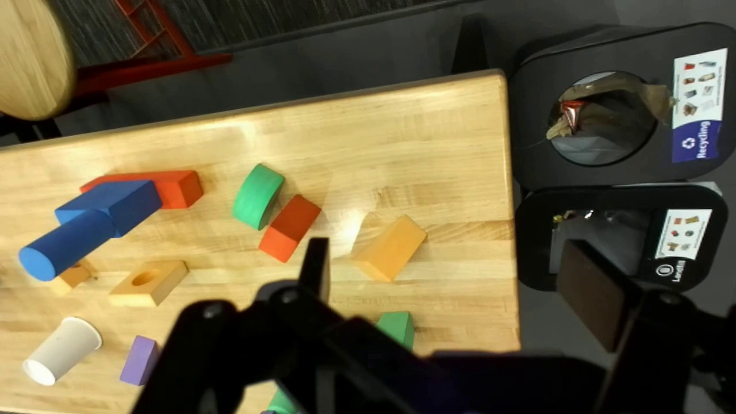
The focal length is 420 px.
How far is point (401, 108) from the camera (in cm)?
43.4
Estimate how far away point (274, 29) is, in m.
1.426
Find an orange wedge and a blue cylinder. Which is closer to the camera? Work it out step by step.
Orange wedge: at (391, 248), depth: about 47.7 cm
Blue cylinder: at (66, 244), depth: about 39.5 cm
Compare the depths: 39.5 < 47.7
Answer: blue cylinder
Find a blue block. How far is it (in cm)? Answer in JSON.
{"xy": [112, 203], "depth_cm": 45.0}
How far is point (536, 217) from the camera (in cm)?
96.7
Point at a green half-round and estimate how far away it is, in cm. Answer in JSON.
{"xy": [259, 197], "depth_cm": 48.6}
